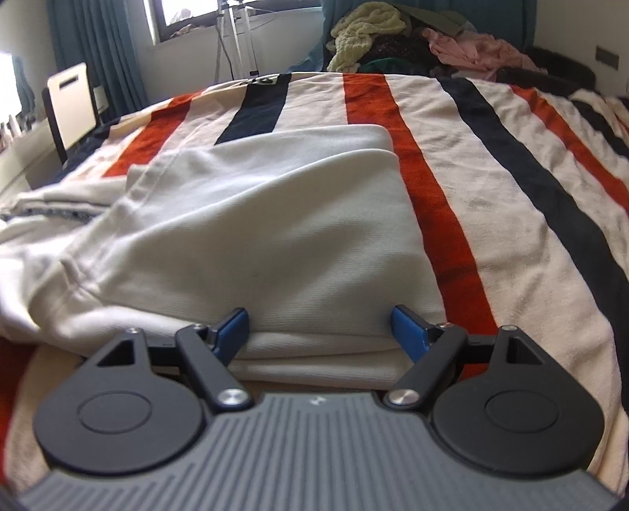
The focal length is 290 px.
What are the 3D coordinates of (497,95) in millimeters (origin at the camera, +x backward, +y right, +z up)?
(-495, 387, 331)

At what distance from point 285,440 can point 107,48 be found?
7.094ft

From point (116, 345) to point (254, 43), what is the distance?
1.82 meters

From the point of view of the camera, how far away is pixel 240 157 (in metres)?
0.24

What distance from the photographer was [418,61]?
1.07 m

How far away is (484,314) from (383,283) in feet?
0.31

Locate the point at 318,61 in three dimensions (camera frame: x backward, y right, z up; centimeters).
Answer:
(-132.3, -1.3, 97.3)

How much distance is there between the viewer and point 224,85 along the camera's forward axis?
59.4 centimetres

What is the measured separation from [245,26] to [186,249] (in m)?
1.68

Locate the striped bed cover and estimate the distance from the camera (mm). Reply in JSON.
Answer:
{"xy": [491, 197], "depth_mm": 271}

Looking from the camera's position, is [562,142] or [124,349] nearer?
[124,349]

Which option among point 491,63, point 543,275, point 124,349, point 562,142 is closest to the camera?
point 124,349

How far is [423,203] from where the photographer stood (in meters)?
0.27

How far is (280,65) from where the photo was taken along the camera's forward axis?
148.6cm

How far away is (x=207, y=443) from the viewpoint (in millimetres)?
42

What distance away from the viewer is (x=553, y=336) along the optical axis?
15.3 cm

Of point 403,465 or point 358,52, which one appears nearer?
point 403,465

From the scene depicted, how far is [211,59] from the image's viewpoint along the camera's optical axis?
4.717 ft

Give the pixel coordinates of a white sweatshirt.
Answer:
[252, 236]
